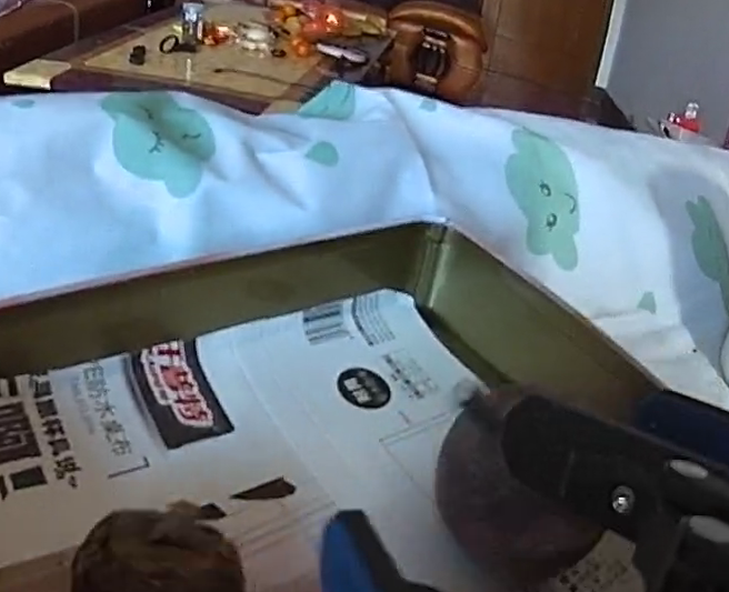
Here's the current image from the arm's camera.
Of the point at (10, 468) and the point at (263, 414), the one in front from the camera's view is the point at (10, 468).
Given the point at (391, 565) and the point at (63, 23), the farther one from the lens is the point at (63, 23).
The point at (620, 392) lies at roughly 20 cm from the camera.
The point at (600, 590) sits 18 cm from the camera.
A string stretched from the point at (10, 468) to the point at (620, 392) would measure 18 cm.
